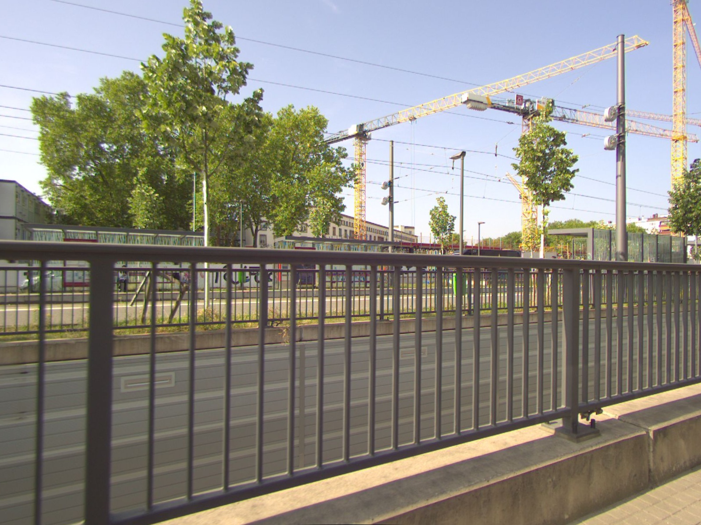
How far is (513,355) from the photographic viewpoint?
10.6m

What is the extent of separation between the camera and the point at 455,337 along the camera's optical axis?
31.6ft

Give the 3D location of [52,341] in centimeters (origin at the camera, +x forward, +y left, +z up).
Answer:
(585, 402, -102)

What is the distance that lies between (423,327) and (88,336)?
6099mm

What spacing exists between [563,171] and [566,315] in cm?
1118

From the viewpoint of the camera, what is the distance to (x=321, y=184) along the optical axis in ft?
130

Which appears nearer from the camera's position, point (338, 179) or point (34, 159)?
point (338, 179)

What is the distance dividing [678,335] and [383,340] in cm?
574

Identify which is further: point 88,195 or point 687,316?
point 88,195

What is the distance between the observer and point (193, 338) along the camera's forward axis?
690 cm

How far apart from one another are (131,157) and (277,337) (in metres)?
40.9

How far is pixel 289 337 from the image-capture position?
7570mm

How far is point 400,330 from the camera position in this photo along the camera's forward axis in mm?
8852

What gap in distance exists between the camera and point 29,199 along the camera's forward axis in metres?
41.1

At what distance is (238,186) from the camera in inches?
1556

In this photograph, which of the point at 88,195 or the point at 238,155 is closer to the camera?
the point at 238,155

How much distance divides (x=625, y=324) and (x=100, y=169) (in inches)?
2303

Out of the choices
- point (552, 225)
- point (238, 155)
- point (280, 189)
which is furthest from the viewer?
point (280, 189)

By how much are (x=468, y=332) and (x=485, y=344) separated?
639 mm

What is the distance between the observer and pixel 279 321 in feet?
25.3

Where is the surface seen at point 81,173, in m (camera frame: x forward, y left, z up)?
(44.40, 27.47, 8.73)

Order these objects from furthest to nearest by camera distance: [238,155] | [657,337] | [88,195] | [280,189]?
1. [88,195]
2. [280,189]
3. [238,155]
4. [657,337]

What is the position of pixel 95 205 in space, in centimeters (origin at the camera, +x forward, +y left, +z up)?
(4568, 2684, 574)
